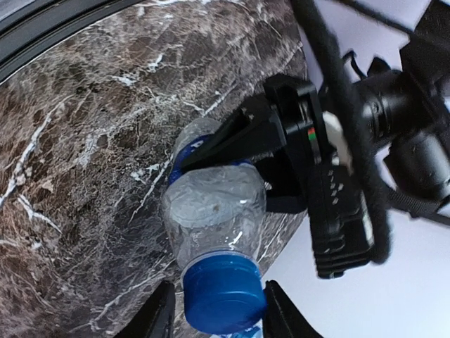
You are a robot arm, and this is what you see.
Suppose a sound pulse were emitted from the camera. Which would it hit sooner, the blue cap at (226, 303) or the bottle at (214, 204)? The blue cap
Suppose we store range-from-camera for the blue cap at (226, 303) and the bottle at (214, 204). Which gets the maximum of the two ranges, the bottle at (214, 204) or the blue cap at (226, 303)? The bottle
